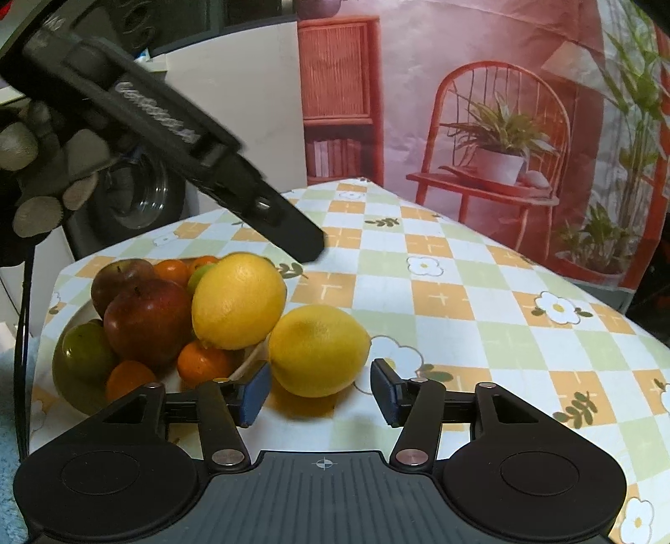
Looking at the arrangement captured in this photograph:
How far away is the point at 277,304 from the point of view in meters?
0.180

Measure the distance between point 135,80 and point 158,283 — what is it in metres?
0.146

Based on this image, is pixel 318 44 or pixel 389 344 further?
pixel 318 44

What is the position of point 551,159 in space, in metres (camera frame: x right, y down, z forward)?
(0.614, -0.358, 0.606)

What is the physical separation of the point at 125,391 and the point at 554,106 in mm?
965

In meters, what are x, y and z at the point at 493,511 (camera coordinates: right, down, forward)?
(0.028, 0.036, 0.036)

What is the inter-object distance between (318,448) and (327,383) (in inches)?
1.66

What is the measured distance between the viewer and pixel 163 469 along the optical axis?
0.160 feet

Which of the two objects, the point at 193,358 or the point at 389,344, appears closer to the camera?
the point at 193,358

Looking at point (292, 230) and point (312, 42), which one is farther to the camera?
point (312, 42)

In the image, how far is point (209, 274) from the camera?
0.170m

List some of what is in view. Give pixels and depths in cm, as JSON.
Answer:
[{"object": "counter", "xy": [482, 301], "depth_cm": 26.5}, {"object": "fruit bowl", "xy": [71, 389], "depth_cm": 16.6}]

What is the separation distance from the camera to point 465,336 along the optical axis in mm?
230

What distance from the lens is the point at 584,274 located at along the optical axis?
2.450 ft

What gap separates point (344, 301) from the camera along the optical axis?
0.898 feet

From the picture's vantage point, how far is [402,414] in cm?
9.7

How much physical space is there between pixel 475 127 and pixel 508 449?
808mm

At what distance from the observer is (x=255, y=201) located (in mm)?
121
